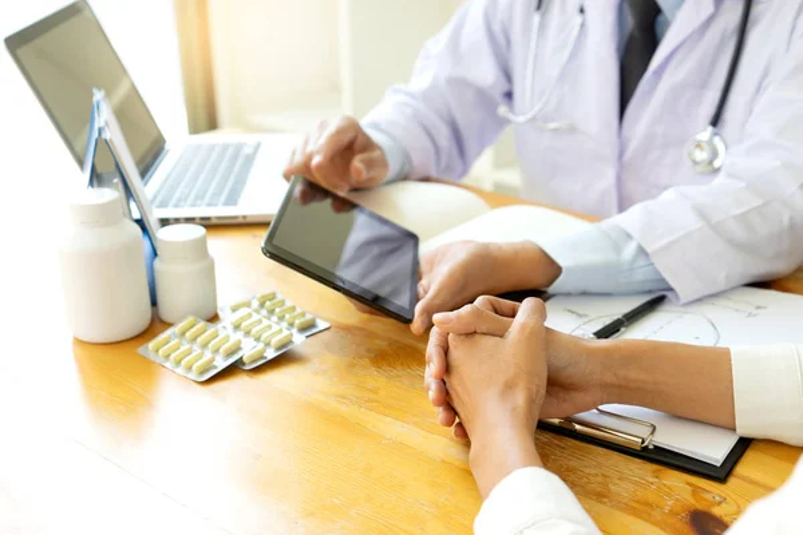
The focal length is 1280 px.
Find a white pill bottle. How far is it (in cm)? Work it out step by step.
Position in the image: (103, 270)
Opposite edges: (94, 189), (111, 341)
Apparent size = √((111 − 94)² + (341 − 189)²) = 153 px
Actual size ≈ 14.8 cm
Depth = focal length × actual size ÷ apparent size = 1280 × 14.8 ÷ 153 = 123.8 cm
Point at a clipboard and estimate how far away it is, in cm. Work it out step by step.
Position in the image: (643, 446)
Opposite edges: (538, 421), (734, 464)
Apparent size = √((734 − 538)² + (464 − 421)²) = 201 px
Actual size ≈ 17.4 cm
Depth = focal length × actual size ÷ apparent size = 1280 × 17.4 ÷ 201 = 110.8 cm
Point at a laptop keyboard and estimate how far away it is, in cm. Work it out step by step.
Position in the image: (208, 175)
Opposite edges: (153, 201), (258, 147)
Apparent size = √((258 − 153)² + (201 − 147)²) = 118 px
Actual size ≈ 15.5 cm
Depth = focal length × actual size ÷ apparent size = 1280 × 15.5 ÷ 118 = 168.1 cm
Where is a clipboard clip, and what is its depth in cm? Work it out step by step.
Position in the image: (606, 431)
Opposite edges: (541, 420), (653, 436)
Apparent size = √((653 − 541)² + (436 − 420)²) = 113 px
Actual size ≈ 9.9 cm
Depth = focal length × actual size ÷ apparent size = 1280 × 9.9 ÷ 113 = 112.1 cm
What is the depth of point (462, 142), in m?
1.85
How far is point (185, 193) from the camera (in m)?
1.60
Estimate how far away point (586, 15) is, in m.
1.69
